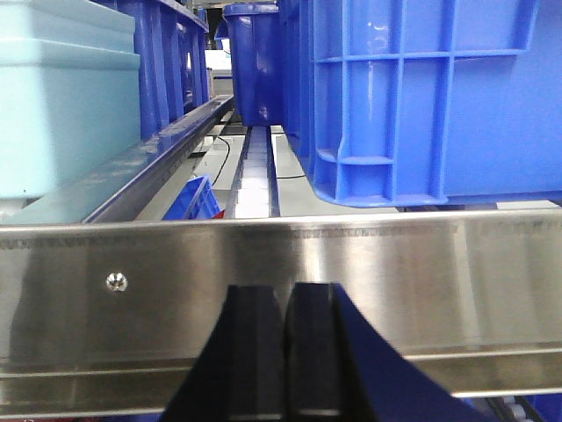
3D distance between pixel (124, 404) and pixel (471, 328)	17 centimeters
Euclidean pixel (63, 235)–pixel (391, 238)	14 centimeters
pixel (335, 59) z distance from camera	23 centimeters
pixel (320, 273) ↔ pixel (7, 47) distance	22 centimeters
estimated depth of pixel (63, 235)	19 centimeters
pixel (391, 238) camera depth	19 centimeters
pixel (7, 47) depth estimate	25 centimeters
pixel (124, 404) distance from lens	21 centimeters
